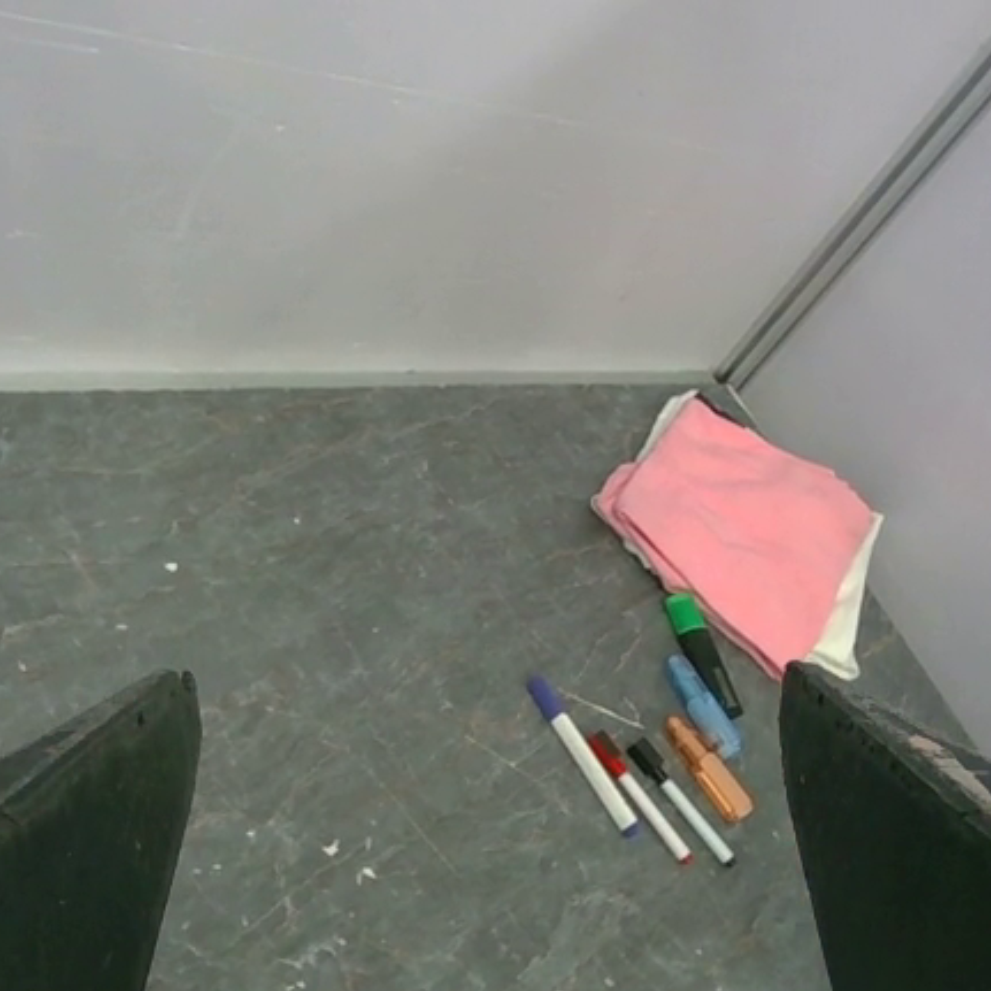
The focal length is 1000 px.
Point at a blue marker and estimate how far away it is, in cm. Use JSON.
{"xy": [702, 707], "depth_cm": 73.0}
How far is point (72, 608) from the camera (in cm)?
57.9
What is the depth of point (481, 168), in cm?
70.6
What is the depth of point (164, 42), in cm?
53.5
